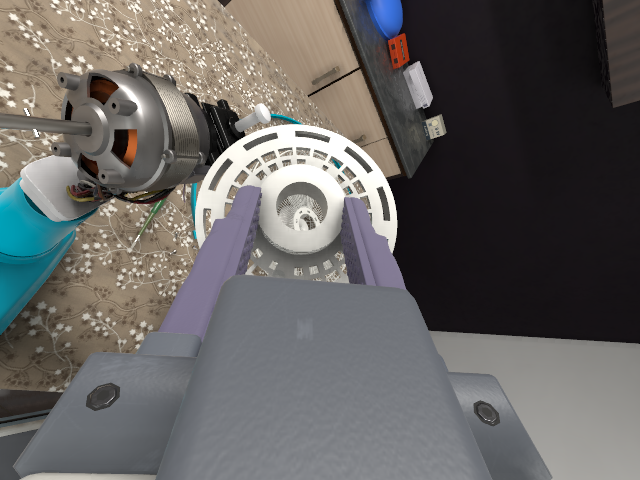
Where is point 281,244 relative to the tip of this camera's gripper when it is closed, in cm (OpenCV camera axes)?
(-0.9, 2.0, -1.3)

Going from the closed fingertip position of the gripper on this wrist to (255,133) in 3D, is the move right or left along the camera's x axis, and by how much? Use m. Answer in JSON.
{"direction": "left", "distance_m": 0.027}

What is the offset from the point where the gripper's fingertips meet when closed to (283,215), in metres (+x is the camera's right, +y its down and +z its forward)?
(-0.096, -0.053, 0.756)

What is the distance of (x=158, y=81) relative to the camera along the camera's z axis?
8.57 inches

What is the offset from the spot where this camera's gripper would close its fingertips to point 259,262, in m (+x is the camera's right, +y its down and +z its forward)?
(-0.022, 0.029, -0.001)

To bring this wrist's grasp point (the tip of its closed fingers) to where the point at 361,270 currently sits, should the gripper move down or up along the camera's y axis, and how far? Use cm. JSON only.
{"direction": "down", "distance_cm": 2.8}

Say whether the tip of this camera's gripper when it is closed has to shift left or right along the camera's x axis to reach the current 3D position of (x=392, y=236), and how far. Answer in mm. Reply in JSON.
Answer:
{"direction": "right", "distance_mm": 50}

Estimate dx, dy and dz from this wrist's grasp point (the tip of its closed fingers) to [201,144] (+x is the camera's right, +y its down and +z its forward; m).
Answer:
(-0.080, -0.055, 0.076)

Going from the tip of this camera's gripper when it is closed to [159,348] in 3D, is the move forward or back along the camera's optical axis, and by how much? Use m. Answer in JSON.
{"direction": "back", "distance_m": 0.098}

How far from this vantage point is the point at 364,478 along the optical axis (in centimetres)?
2.8

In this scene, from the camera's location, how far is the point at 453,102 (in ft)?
5.67

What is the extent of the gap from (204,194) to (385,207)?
103mm

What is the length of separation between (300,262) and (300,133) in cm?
7.7

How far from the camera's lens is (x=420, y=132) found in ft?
5.69

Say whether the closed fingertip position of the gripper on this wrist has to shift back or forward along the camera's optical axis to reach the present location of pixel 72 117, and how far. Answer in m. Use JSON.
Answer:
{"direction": "forward", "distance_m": 0.034}

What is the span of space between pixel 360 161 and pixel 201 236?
4.00 inches

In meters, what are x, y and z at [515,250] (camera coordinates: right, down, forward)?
(1.257, 0.068, 2.054)

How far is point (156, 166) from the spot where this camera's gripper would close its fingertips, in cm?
11.5

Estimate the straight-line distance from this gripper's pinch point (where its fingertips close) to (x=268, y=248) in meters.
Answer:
0.03

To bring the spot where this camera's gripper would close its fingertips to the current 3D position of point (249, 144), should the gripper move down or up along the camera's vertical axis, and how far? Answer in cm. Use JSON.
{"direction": "up", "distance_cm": 3.7}
